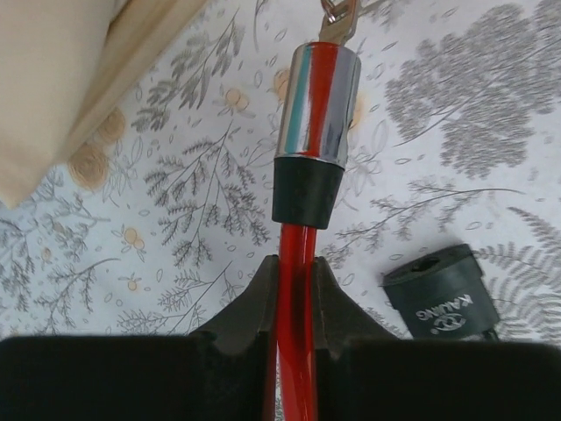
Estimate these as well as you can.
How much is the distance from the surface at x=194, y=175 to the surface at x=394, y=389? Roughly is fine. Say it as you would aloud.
twenty-six centimetres
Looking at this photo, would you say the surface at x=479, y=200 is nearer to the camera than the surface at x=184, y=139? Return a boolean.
true
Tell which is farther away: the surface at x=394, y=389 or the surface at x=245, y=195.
the surface at x=245, y=195
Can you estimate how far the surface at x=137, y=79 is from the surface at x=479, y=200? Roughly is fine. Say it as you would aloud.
twenty-five centimetres
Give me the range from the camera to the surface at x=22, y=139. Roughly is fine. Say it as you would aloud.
twenty centimetres
